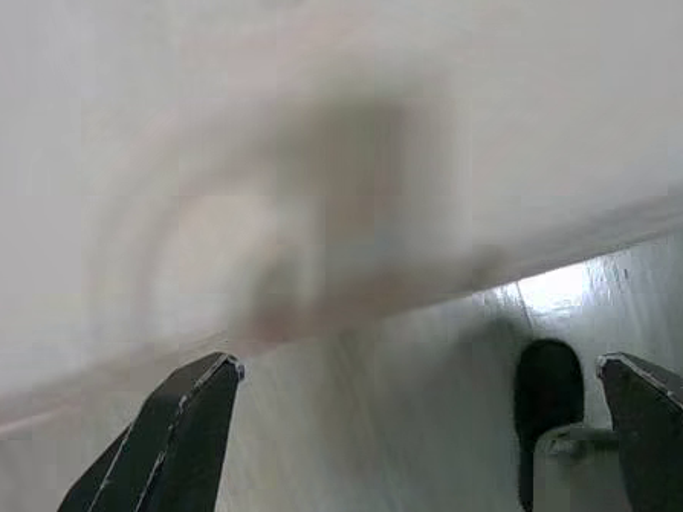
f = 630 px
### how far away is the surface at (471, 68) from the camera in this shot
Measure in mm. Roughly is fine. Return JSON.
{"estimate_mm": 230}

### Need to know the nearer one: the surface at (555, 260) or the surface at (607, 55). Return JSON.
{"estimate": "surface at (607, 55)"}

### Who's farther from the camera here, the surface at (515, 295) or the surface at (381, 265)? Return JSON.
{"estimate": "surface at (515, 295)"}

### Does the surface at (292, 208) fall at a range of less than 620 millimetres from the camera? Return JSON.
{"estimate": true}

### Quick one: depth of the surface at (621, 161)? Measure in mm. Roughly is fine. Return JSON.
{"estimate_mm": 224}

